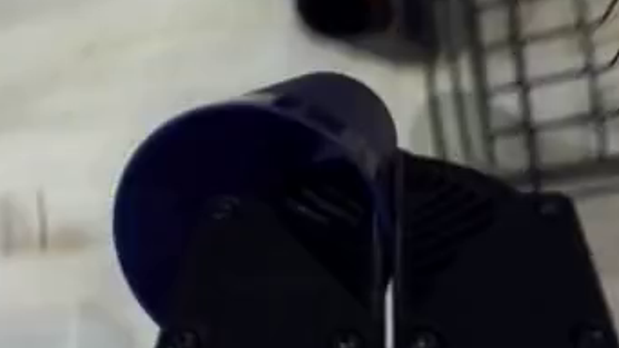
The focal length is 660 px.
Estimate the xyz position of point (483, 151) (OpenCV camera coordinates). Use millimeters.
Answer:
(112, -14, 417)

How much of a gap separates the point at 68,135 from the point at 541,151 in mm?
352

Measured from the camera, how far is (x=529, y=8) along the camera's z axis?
0.41 metres

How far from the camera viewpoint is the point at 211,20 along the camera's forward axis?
48.9 centimetres

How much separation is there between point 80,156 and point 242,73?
0.14 metres

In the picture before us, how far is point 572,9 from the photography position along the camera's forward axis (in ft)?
1.30

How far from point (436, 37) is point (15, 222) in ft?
1.17

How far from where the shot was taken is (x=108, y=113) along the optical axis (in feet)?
1.70

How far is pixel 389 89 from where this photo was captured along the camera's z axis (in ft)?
1.44

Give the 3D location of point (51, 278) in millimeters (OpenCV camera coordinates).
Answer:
(-191, 77, 530)

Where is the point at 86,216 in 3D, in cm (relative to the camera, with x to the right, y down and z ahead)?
(-16.5, 3.1, 52.1)

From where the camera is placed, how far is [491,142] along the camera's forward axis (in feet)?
1.36

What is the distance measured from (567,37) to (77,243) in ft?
1.25

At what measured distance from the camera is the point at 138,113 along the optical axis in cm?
50.8

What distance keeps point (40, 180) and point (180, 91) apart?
5.30 inches

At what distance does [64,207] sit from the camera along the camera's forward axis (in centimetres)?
52.9

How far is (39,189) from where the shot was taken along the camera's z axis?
538 millimetres

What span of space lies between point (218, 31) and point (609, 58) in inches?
10.66
